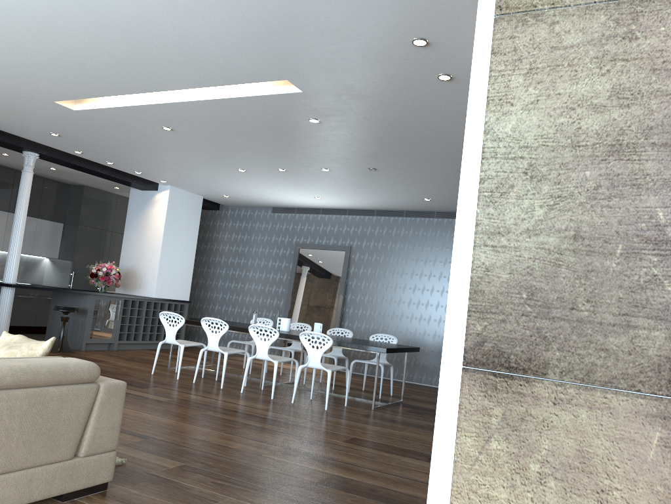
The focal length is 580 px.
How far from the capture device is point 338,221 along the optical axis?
36.2 feet

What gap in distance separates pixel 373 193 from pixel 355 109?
3803 millimetres

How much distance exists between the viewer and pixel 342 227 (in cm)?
1097

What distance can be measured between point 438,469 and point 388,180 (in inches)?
244

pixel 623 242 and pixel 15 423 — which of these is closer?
pixel 623 242

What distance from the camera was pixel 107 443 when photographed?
10.3 ft

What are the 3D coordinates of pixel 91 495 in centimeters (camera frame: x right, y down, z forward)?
(-128, 128, 306)

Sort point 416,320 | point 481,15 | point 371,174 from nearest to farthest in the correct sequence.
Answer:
point 481,15
point 371,174
point 416,320

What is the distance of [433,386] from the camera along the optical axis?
32.1 feet

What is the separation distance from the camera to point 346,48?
4228 mm

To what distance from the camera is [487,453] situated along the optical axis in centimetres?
152

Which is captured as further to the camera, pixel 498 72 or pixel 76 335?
pixel 76 335

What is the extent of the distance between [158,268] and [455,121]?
22.3 feet

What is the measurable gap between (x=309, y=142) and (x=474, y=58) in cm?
435

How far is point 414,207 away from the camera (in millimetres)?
10019

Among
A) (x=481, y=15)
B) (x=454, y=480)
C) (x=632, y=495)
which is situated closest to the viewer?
(x=632, y=495)

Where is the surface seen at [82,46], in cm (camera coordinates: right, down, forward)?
(-206, -167, 474)

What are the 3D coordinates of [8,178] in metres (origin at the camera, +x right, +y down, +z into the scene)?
(-6.01, -1.34, 10.68)

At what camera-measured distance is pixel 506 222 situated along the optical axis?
1580 mm

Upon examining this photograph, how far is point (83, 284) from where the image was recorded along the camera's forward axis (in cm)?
1177

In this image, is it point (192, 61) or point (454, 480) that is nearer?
point (454, 480)

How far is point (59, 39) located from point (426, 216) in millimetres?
6869

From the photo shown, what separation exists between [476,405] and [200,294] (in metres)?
11.2
